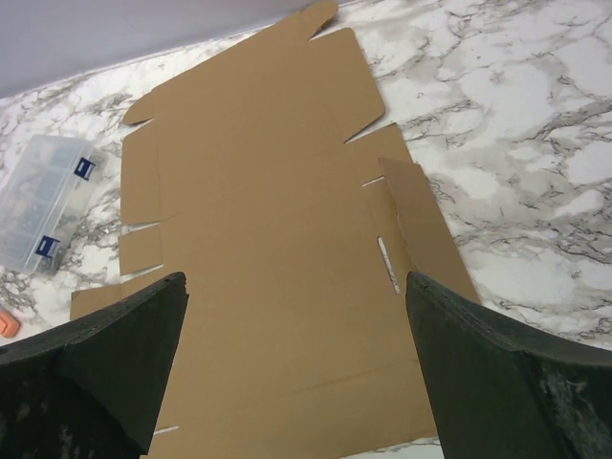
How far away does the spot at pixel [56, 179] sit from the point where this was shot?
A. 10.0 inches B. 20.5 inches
B
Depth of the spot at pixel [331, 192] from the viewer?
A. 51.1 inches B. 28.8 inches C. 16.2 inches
C
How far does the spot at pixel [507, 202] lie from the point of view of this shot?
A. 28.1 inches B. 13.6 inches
B
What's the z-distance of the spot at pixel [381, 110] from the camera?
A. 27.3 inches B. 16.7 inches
B
